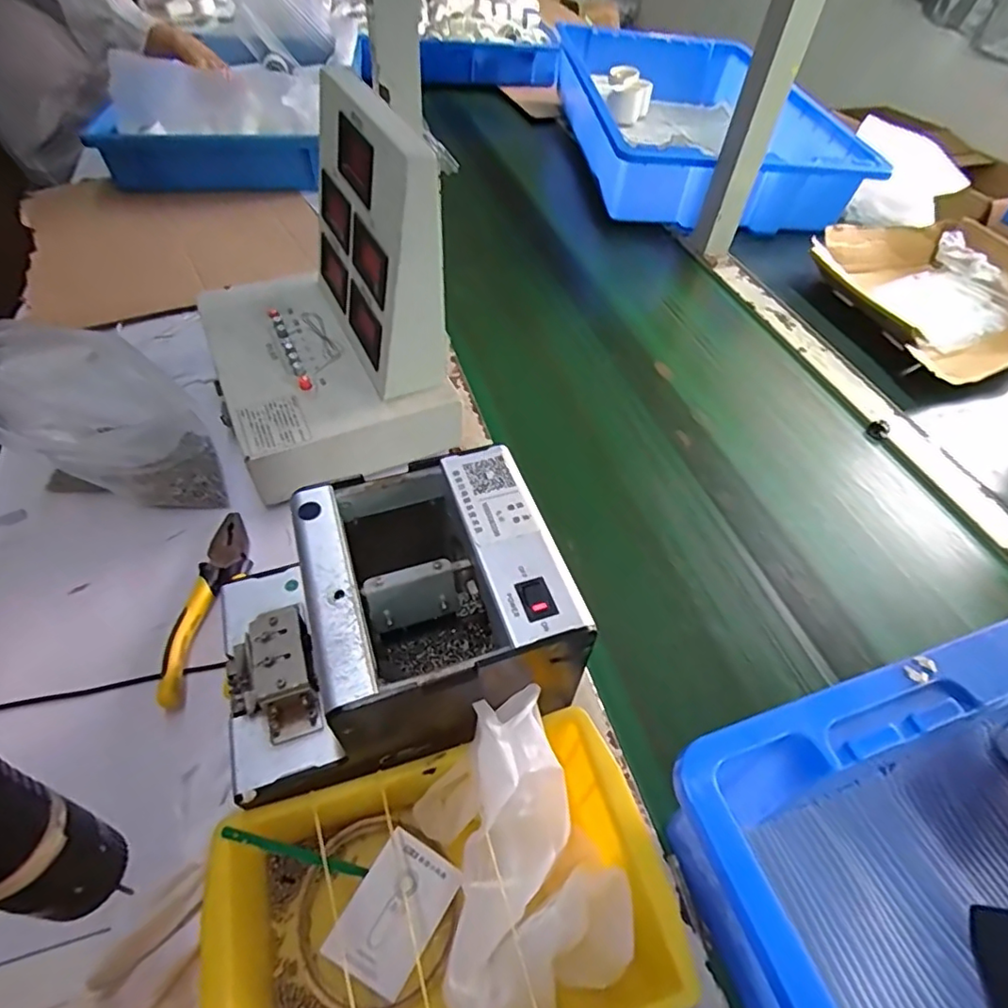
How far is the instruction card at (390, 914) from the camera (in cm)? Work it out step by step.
Edges: (435, 851), (355, 979)
Real size ~ 7.7 cm
Apparent size = sqrt((435 - 355)**2 + (979 - 851)**2) = 151 px
Focal length ~ 560 px
Depth = focal length * real size / apparent size = 560 * 7.7 / 151 = 28.6 cm
